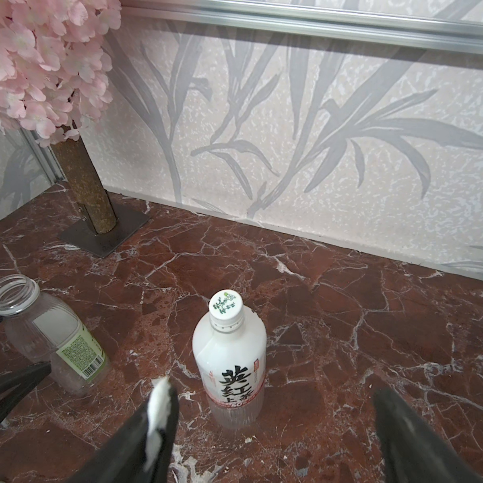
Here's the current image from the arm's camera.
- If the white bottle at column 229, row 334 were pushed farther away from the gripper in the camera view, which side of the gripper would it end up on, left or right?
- left
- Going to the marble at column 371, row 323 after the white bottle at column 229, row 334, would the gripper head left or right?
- right
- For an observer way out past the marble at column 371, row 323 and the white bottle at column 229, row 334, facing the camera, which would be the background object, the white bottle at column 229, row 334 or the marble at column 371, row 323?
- the white bottle
